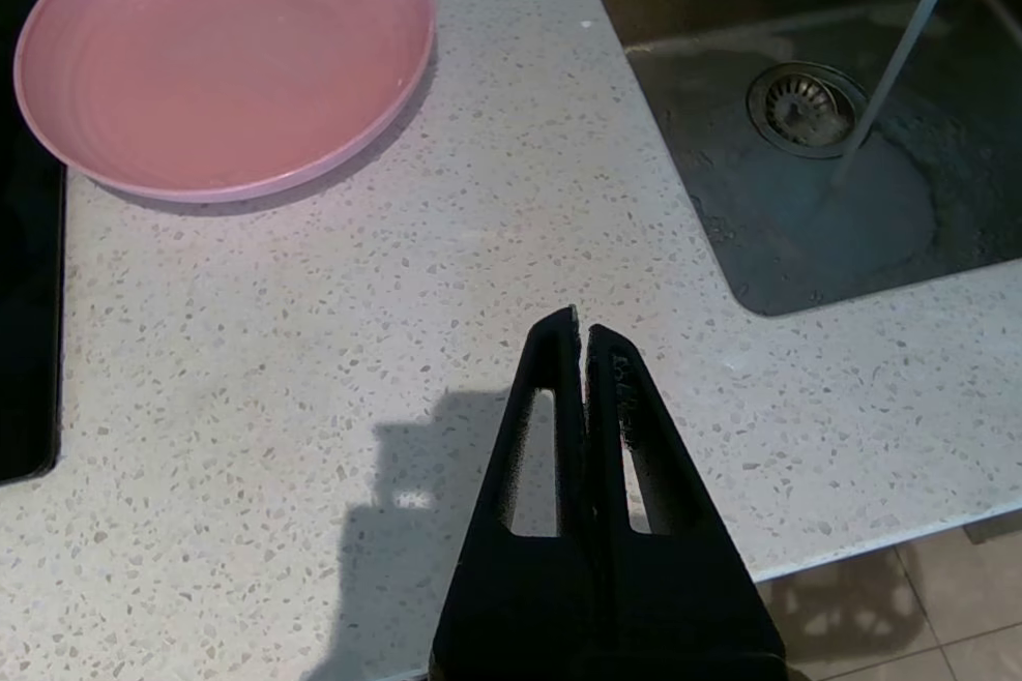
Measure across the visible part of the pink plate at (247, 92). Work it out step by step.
True size ~ 18.1 cm
Edges: (17, 92), (411, 92)
Apparent size = 411 - 17 = 394 px
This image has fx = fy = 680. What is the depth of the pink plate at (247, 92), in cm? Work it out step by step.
Depth = focal length * true size / apparent size = 680 * 18.1 / 394 = 31.2 cm
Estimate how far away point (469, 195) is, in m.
0.308
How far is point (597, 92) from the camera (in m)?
0.338
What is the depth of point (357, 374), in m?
0.270
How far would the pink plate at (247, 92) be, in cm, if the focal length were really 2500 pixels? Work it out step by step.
Depth = focal length * true size / apparent size = 2500 * 18.1 / 394 = 114.8 cm
